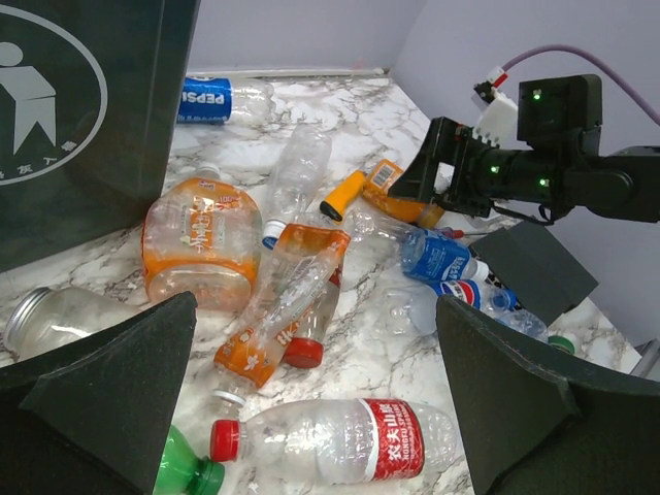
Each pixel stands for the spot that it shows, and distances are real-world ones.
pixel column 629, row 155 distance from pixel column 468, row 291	22.2 cm
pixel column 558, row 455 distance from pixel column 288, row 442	30.2 cm
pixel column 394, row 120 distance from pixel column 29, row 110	63.6 cm
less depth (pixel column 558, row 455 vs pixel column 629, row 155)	pixel column 558, row 455
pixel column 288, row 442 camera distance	33.4 cm
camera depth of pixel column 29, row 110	25.0 cm
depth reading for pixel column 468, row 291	50.2 cm
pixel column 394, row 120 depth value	78.1 cm
